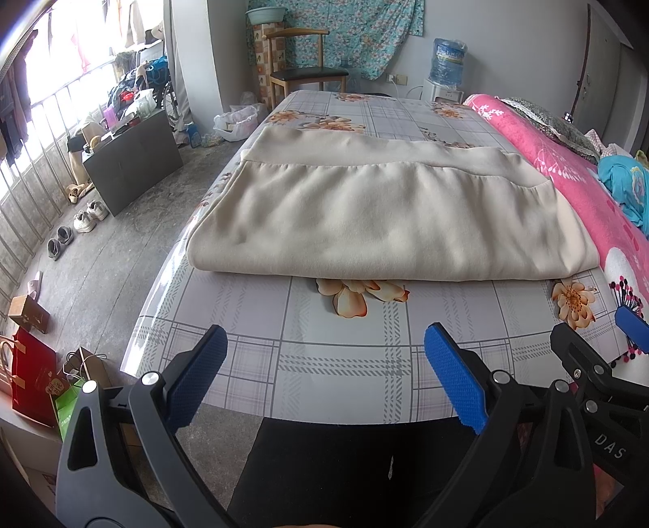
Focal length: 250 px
distance from camera to the point at (393, 53) in mm? The depth is 1375 millimetres.
distance from camera to the checked plastic tablecloth at pixel (325, 366) in mm? The depth is 171 millimetres.
distance from camera to the folded beige fabric garment at pixel (377, 219) in mm? The depth is 224 millimetres.
distance from camera to the point at (175, 106) in mm? The depth is 1429 millimetres.
distance from camera to the orange printed flower at pixel (357, 295) in mm? The depth is 209 millimetres.
distance from camera to the point at (180, 169) in mm? The depth is 1266 millimetres.
